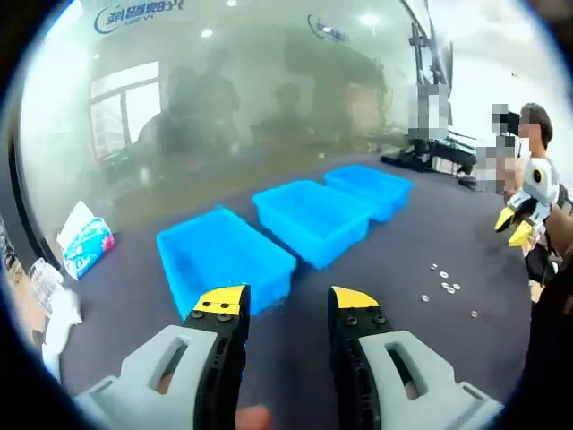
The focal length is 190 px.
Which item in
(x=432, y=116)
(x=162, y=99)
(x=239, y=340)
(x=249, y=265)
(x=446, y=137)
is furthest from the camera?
(x=432, y=116)

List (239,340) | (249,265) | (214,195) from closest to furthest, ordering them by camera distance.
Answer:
(239,340)
(249,265)
(214,195)

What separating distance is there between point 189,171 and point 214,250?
229 millimetres

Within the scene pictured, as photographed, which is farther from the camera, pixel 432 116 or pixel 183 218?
pixel 432 116

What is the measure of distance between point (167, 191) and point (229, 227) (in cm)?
22.9

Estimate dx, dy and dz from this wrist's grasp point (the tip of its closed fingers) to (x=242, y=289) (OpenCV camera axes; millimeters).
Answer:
(-25, -5, -28)

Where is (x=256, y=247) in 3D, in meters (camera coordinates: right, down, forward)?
(-0.042, 0.046, 0.216)

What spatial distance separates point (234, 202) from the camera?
417mm

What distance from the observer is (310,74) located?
0.50 metres

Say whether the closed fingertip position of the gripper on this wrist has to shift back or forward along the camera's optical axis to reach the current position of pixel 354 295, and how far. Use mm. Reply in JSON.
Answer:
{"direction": "back", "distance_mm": 36}

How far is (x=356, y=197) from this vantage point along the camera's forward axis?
33.8 cm

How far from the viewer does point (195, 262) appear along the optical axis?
9.58 inches

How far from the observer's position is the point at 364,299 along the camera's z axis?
8.3cm

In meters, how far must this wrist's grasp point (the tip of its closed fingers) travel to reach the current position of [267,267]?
0.09

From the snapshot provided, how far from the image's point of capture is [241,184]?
496 millimetres

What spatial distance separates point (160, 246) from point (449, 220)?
1.677 ft

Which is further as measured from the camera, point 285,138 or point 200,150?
point 285,138

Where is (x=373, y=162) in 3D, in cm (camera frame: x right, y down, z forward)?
(30.9, -17.3, 66.0)

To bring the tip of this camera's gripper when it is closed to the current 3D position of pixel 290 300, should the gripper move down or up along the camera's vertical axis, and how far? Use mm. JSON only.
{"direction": "down", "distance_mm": 51}

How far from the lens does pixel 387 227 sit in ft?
0.99

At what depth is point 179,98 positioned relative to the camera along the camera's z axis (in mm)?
307

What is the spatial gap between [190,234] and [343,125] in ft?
2.11

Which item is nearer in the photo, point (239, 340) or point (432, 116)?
point (239, 340)

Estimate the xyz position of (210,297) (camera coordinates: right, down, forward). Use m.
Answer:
(-0.042, 0.046, 0.084)

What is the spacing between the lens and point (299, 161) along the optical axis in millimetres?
601

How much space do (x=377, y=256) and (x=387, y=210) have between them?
0.10m

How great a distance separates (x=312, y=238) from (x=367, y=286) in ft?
0.29
